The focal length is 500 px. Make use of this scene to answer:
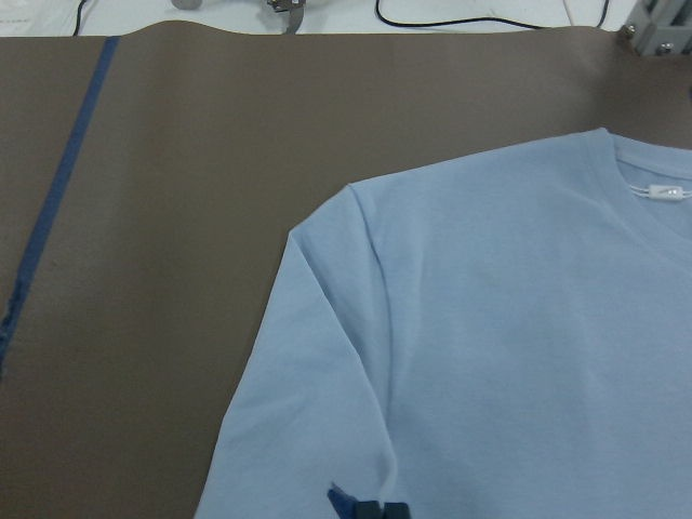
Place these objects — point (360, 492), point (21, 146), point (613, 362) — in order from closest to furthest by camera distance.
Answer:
1. point (360, 492)
2. point (613, 362)
3. point (21, 146)

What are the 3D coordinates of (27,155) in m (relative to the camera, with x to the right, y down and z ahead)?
(-0.196, -0.066, 0.309)

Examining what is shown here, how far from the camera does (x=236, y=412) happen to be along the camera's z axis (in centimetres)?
23.2

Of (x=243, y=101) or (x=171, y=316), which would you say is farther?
(x=243, y=101)

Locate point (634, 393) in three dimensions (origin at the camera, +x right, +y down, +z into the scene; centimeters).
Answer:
(13.5, 6.1, 23.5)

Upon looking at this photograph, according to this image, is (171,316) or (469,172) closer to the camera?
(171,316)

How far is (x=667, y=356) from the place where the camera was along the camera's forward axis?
24.4 cm

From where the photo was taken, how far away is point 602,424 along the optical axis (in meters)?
0.228

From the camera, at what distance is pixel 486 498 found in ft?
0.700

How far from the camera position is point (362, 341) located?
0.816 ft

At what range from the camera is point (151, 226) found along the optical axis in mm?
283

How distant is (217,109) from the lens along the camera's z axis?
327 millimetres

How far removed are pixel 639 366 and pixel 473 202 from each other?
11.8 cm

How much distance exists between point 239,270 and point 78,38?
234 mm

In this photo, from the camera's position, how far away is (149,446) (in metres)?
0.226

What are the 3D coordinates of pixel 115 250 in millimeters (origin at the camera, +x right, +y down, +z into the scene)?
(-127, -7, 275)

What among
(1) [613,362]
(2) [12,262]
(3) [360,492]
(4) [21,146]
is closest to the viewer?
(3) [360,492]

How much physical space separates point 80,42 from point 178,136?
0.411ft

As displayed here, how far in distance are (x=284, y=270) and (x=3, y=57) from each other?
0.270 m

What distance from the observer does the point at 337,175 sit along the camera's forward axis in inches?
11.85

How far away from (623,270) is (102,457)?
273 millimetres

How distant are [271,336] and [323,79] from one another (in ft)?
0.609

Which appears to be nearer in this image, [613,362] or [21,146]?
[613,362]
